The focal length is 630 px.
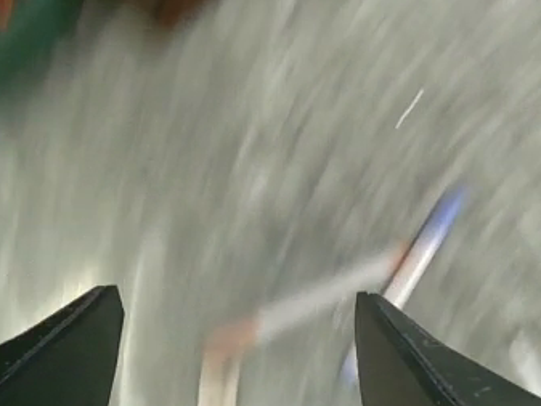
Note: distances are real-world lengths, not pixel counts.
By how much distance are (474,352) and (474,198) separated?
0.299 feet

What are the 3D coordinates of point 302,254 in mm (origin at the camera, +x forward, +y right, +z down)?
(357, 18, 29)

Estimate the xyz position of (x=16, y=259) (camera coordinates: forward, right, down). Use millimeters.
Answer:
(333, -136, 30)

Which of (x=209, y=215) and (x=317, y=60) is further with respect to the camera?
(x=317, y=60)

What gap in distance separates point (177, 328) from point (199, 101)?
0.13 metres

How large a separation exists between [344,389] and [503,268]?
12.0cm

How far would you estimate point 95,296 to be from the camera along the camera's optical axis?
13.4cm

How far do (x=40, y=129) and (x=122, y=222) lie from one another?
68mm

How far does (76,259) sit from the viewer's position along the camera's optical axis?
33.7 centimetres

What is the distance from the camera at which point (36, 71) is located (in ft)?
1.12

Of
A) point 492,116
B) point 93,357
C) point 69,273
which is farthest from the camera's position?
point 492,116

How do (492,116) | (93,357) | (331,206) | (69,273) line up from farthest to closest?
(492,116)
(331,206)
(69,273)
(93,357)

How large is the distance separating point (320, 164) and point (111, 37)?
0.14m

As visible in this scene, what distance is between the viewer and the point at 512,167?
38.5cm

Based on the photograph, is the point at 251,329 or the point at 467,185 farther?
the point at 467,185

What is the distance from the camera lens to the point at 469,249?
0.37 m

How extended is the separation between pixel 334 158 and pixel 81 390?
0.882ft

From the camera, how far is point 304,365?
0.35 metres

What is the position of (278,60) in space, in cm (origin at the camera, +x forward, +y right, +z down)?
(37.2, 0.5, -8.3)

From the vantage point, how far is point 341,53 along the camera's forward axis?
1.243ft

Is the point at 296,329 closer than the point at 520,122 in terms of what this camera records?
Yes

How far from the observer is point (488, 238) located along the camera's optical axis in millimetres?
376

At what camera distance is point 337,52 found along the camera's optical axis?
0.38 meters
